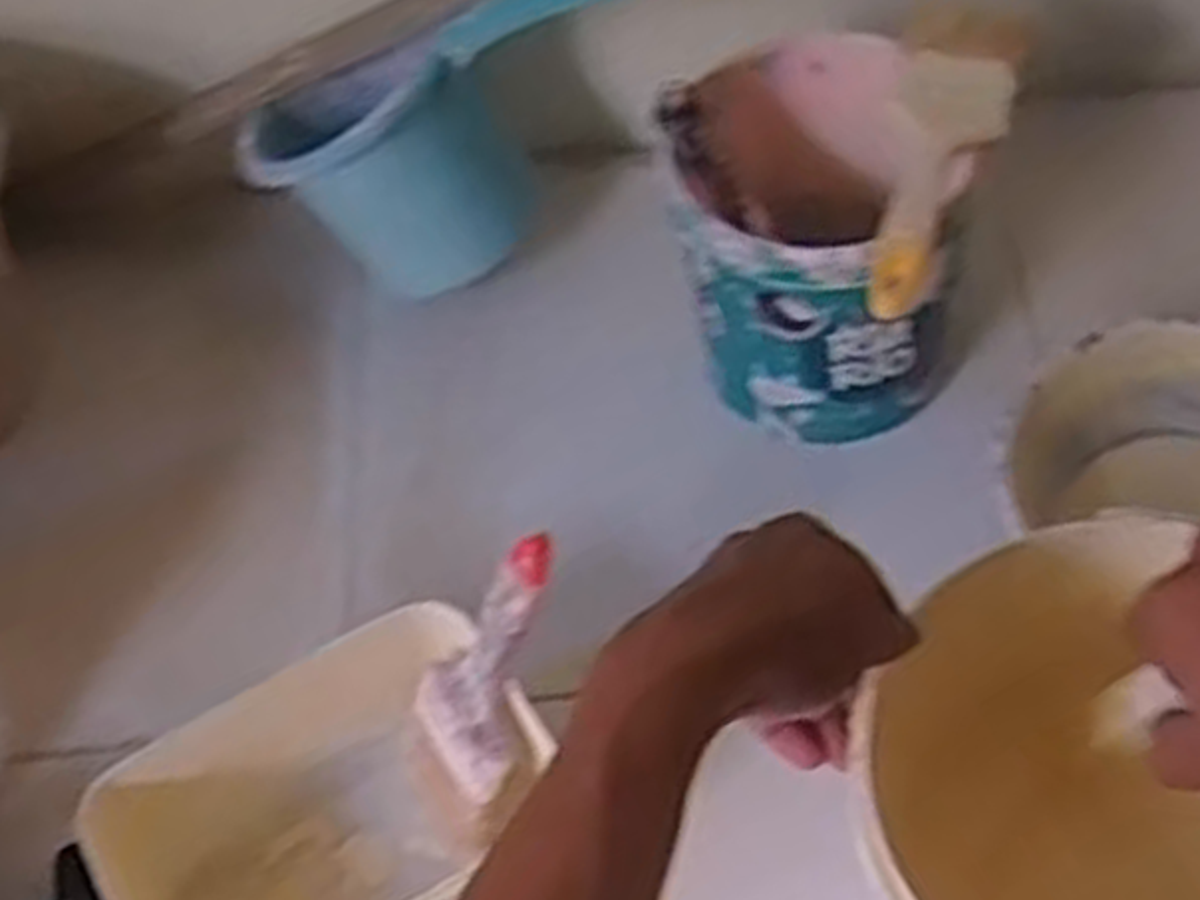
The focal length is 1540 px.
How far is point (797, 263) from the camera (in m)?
0.758
